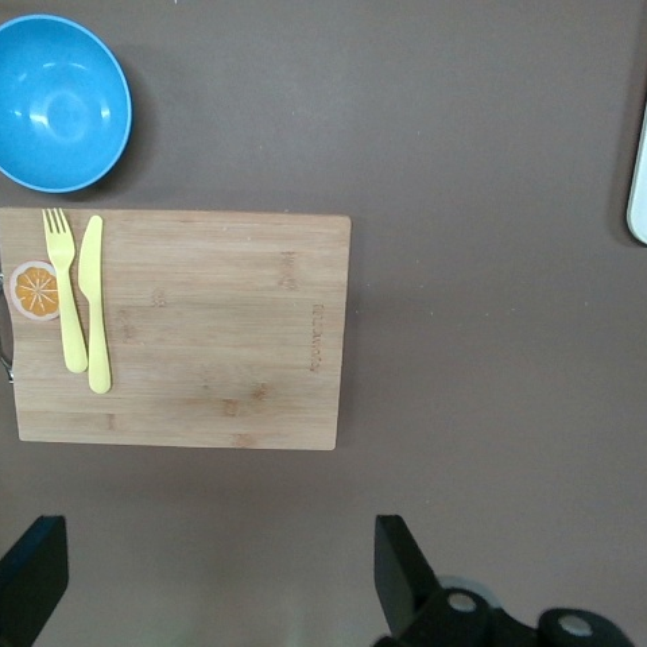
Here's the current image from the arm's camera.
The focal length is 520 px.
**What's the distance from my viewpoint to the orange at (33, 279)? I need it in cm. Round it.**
I'd estimate 49 centimetres.

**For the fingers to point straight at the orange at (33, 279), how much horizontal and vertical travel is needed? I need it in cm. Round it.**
Roughly 20 centimetres left and 8 centimetres up.

